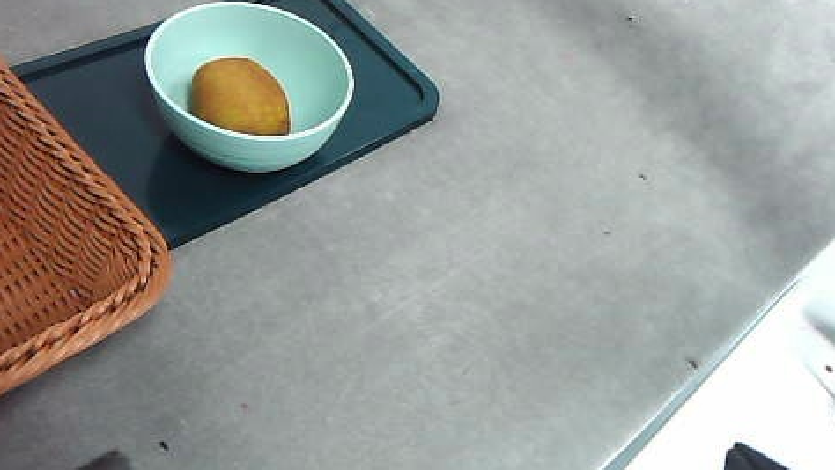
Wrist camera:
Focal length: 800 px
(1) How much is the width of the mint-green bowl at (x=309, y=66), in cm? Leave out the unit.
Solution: 11.9
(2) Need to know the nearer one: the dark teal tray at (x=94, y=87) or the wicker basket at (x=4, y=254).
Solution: wicker basket
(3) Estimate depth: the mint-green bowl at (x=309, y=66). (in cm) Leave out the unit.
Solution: 53.3
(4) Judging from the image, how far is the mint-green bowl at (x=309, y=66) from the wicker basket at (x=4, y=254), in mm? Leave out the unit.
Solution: 222
